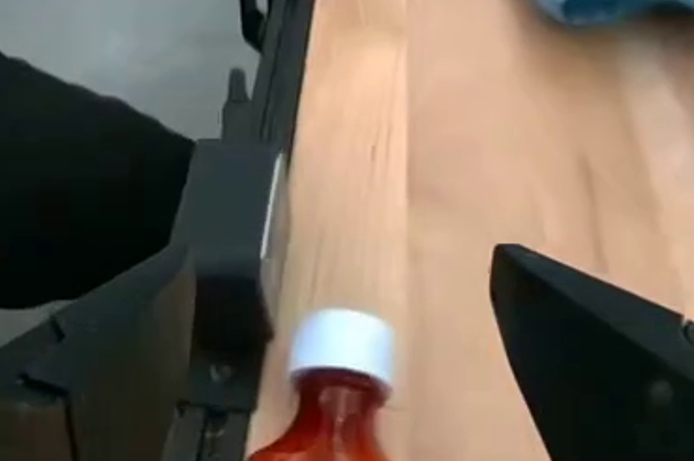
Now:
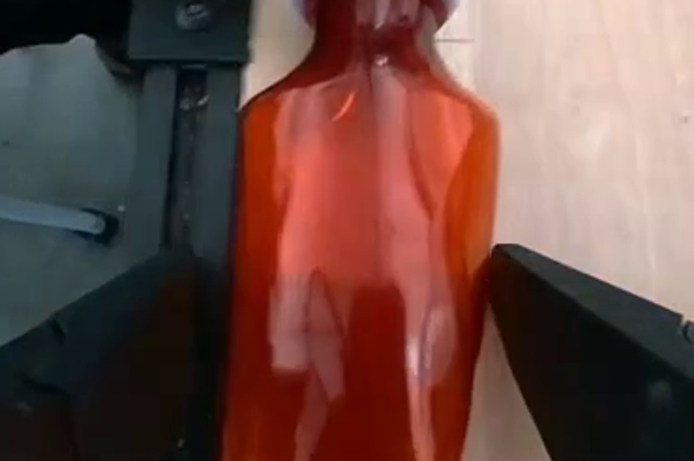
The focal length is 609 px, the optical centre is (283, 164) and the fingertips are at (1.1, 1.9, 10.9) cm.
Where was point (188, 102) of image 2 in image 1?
[210, 432]
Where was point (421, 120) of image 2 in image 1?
out of view
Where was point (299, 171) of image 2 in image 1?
out of view
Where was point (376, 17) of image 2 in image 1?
[338, 411]
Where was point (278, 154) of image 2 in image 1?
out of view
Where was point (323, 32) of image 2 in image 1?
[304, 411]
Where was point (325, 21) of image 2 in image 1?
[312, 405]
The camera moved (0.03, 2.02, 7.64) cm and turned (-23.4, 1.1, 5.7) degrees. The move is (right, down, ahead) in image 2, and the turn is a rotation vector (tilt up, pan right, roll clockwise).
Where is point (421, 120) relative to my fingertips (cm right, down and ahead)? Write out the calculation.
Match in image 1: out of view, so can't triangulate
Depth by eye ~ 9.0 cm
Right of the camera = (x - centre x) * depth / focal length = (421 - 283) * 9.0 / 609 = 2.0 cm
Down from the camera = (y - centre y) * depth / focal length = (120 - 164) * 9.0 / 609 = -0.7 cm
From the fingertips = (right, down, depth) - fingertips = (2.0, -0.7, 9.0) - (1.1, 1.9, 10.9) = (0.9, -2.6, -1.9) cm
Between the fingers? no
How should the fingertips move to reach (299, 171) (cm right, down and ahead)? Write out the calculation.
Match in image 1: out of view, so can't triangulate
Depth by eye ~ 9.1 cm
Right of the camera = (x - centre x) * depth / focal length = (299 - 283) * 9.1 / 609 = 0.2 cm
Down from the camera = (y - centre y) * depth / focal length = (171 - 164) * 9.1 / 609 = 0.1 cm
From the fingertips = (right, down, depth) - fingertips = (0.2, 0.1, 9.1) - (1.1, 1.9, 10.9) = (-0.9, -1.8, -1.8) cm
Between the fingers? no
